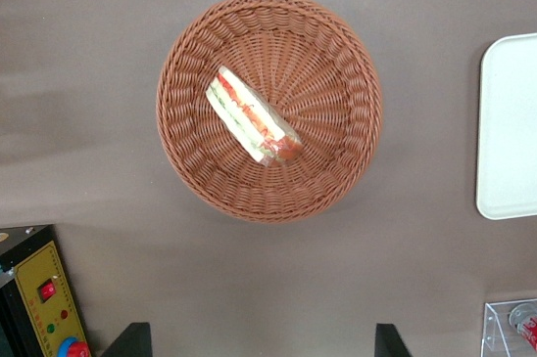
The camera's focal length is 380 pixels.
- Picture-wise, does getting the sandwich to the basket at 321,57 require moving it down or up?
- Up
- Does shifting the gripper rightward move it away from the basket at 321,57?
- No
- In which horizontal direction in the image should the gripper be moved to increase its clearance from the sandwich?
- Right
